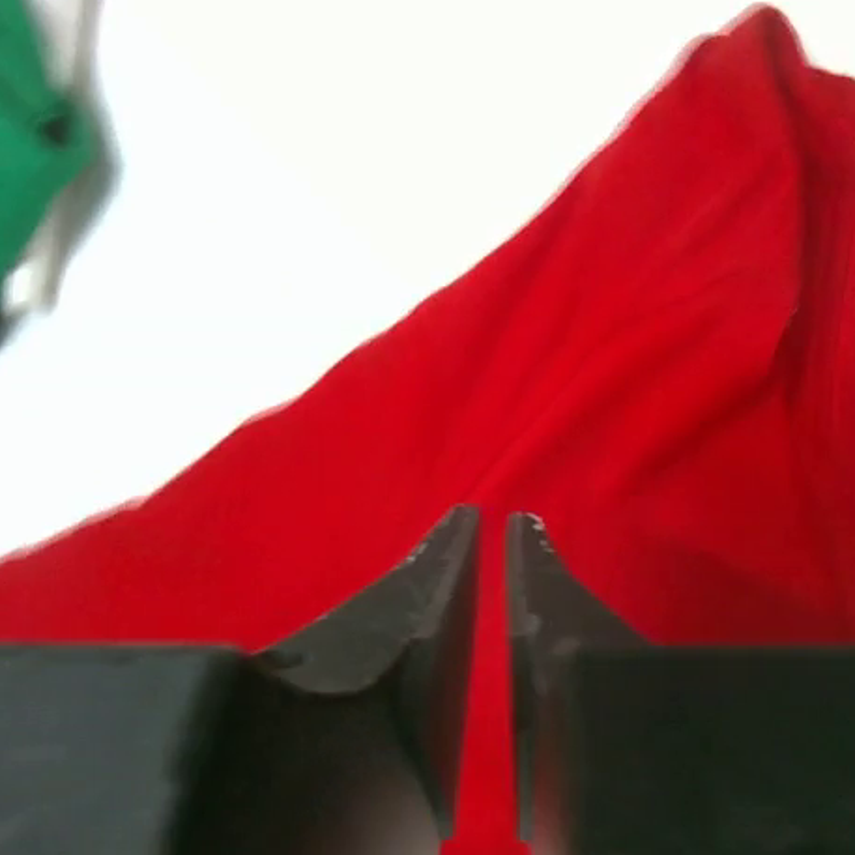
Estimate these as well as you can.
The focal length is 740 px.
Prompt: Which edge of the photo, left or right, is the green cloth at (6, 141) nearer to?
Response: left

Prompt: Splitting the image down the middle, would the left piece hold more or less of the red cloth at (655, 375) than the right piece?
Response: less

